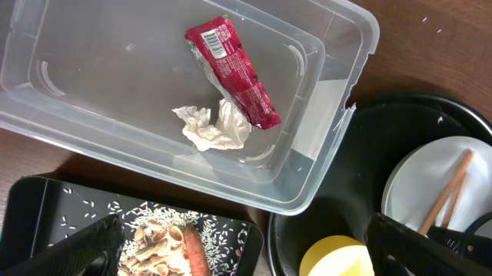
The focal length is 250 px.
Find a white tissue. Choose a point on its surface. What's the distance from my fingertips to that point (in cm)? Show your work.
Where the fingertips would meet: pixel (244, 226), depth ≈ 9.5 cm
White tissue: pixel (224, 136), depth ≈ 27.3 cm
Forward = object depth - fingertip depth = 27.3 - 9.5 = 17.8 cm
Right of the fingertips ≈ -2.3 cm
Down from the fingertips ≈ -3.6 cm
Straight-line distance = sqrt(forward^2 + right^2 + down^2) = sqrt(17.8^2 + (-2.3)^2 + (-3.6)^2) = 18.3 cm
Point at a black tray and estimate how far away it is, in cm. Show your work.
Location: (397, 123)
Edge pixels: (267, 243), (455, 101)
Apparent size = sqrt((455 - 267)^2 + (243 - 101)^2) = 236 px
True size ≈ 31.0 cm
Distance from the camera = focal length * true size / apparent size = 250 * 31.0 / 236 = 32.8 cm
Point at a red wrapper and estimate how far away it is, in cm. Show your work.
Location: (212, 37)
Edge pixels: (205, 23), (257, 127)
Apparent size = sqrt((257 - 205)^2 + (127 - 23)^2) = 116 px
True size ≈ 12.8 cm
Distance from the camera = focal length * true size / apparent size = 250 * 12.8 / 116 = 27.6 cm
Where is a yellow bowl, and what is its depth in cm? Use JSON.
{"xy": [337, 256], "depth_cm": 30.2}
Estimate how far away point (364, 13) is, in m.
0.20
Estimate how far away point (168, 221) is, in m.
0.31
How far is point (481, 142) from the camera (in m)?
0.34
